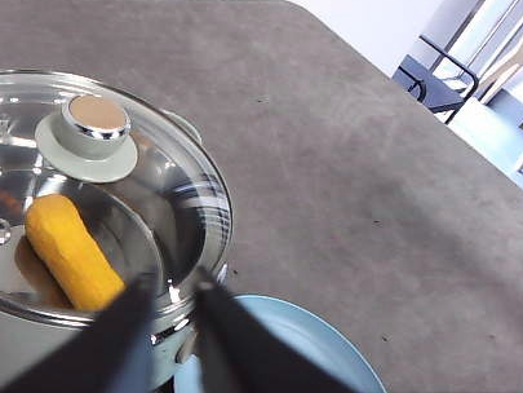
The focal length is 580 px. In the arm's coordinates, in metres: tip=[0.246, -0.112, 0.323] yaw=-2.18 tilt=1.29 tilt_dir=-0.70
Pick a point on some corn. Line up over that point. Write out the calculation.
Corn: pixel (72, 251)
Where the gripper would land: below the image
Offset right in the image ≈ -0.007 m
Offset up in the image ≈ 0.220 m
Image right, in the arm's axes = (cos(yaw), sin(yaw)) = (cos(-2.18), sin(-2.18)) = (-0.572, -0.820)
Image up, in the arm's axes = (-sin(yaw), cos(yaw)) = (0.820, -0.572)
Move = offset right × image right + offset up × image up = -0.007 × (-0.572, -0.820) + 0.220 × (0.820, -0.572) = (0.184, -0.120) m
Goal = tip + move = (0.246, -0.112) + (0.184, -0.120) = (0.430, -0.232) m
Length of the move = √(0.184² + (-0.120)²) = 0.220 m
Lined up before moving (within 0.02 m)? 0.220 ≥ 0.02, so no
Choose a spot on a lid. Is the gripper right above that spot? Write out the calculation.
Lid: pixel (12, 135)
Where the gripper would land: below the image
Offset right in the image ≈ -0.073 m
Offset up in the image ≈ 0.289 m
Image right, in the arm's axes = (cos(yaw), sin(yaw)) = (cos(-2.18), sin(-2.18)) = (-0.572, -0.820)
Image up, in the arm's axes = (-sin(yaw), cos(yaw)) = (0.820, -0.572)
Move = offset right × image right + offset up × image up = -0.073 × (-0.572, -0.820) + 0.289 × (0.820, -0.572) = (0.279, -0.105) m
Goal = tip + move = (0.246, -0.112) + (0.279, -0.105) = (0.525, -0.217) m
Length of the move = √(0.279² + (-0.105)²) = 0.298 m
Lined up (within 0.02 m)? 0.298 ≥ 0.02, so no
